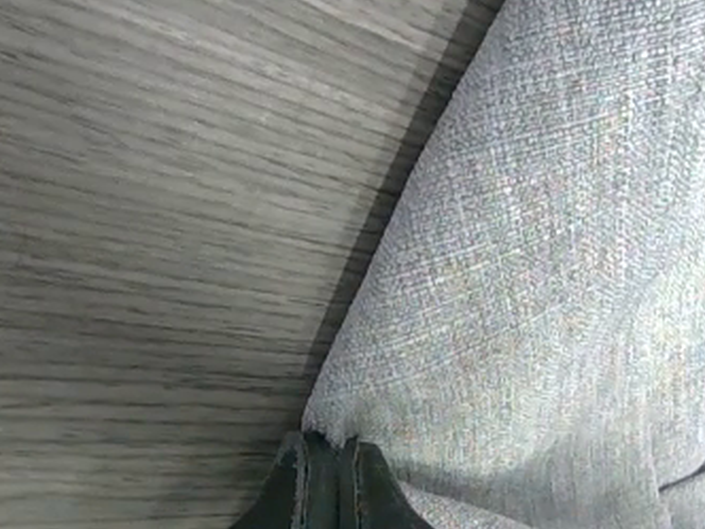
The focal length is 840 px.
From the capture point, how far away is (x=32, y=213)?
0.351ft

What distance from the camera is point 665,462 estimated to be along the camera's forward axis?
21.4cm

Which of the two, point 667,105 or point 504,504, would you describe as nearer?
point 667,105

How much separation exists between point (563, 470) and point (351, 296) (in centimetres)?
8.2

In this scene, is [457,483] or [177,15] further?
[457,483]

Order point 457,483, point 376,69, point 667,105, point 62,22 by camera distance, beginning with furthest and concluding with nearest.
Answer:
point 457,483, point 667,105, point 376,69, point 62,22

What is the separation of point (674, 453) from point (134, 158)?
0.542 feet

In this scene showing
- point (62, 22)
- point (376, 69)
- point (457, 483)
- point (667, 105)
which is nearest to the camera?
point (62, 22)

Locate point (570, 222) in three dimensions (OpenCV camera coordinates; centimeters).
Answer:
(3.9, -0.7, 15.0)

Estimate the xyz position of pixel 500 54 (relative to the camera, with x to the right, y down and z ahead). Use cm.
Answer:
(2.3, -3.2, 13.3)

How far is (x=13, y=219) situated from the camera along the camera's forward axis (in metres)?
0.106

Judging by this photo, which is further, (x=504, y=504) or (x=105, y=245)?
(x=504, y=504)

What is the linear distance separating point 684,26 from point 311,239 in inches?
2.85

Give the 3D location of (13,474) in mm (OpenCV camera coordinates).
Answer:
(-50, 31, 120)

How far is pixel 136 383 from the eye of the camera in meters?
0.125

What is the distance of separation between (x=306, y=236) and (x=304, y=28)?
0.031 meters

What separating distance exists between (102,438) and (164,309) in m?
0.023

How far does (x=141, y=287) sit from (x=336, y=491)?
40mm

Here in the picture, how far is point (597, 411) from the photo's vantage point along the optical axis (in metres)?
0.189

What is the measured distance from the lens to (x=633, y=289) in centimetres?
17.2

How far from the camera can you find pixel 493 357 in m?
0.156

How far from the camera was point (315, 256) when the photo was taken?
0.439 ft

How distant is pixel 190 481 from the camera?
13.8 centimetres
